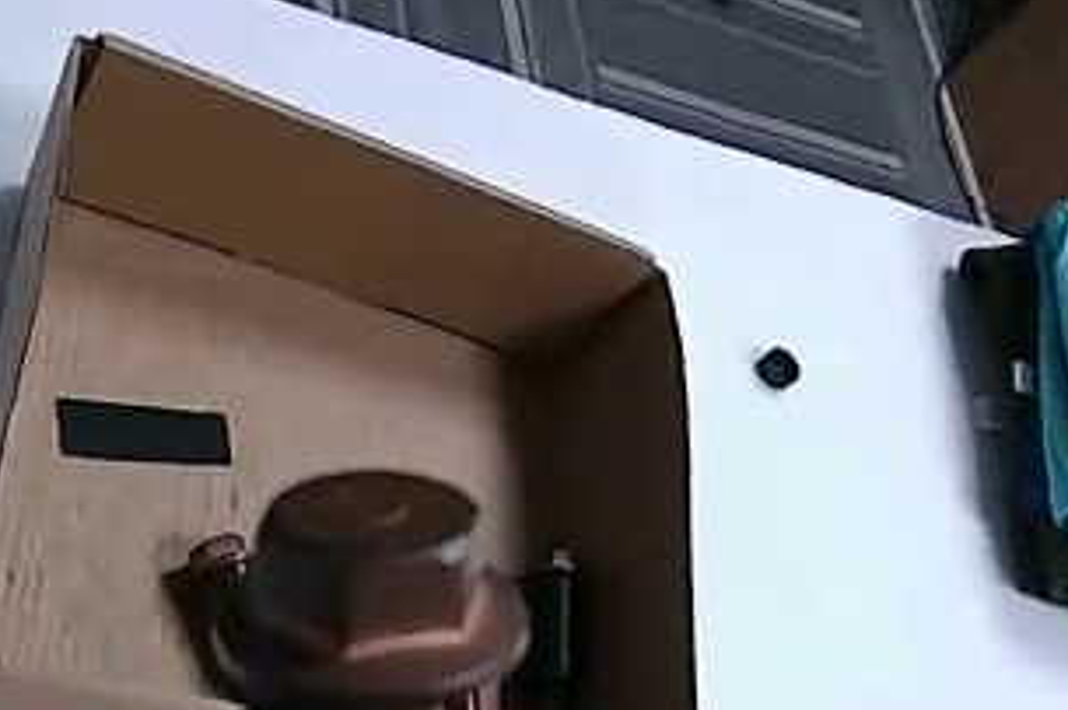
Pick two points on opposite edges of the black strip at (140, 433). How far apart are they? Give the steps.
Actual size ≈ 5.1 cm
Edges: (59, 427), (230, 440)
Size in the image = √((230 − 59)² + (440 − 427)²) = 171 px
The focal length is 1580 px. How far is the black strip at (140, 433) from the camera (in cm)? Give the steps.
Depth = focal length × actual size / size in the image = 1580 × 5.1 / 171 = 47.1 cm
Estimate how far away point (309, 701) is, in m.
0.117
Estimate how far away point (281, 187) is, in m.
0.483
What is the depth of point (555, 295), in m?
0.523
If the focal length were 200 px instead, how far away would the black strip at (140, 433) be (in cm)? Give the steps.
Depth = focal length × actual size / size in the image = 200 × 5.1 / 171 = 6.0 cm
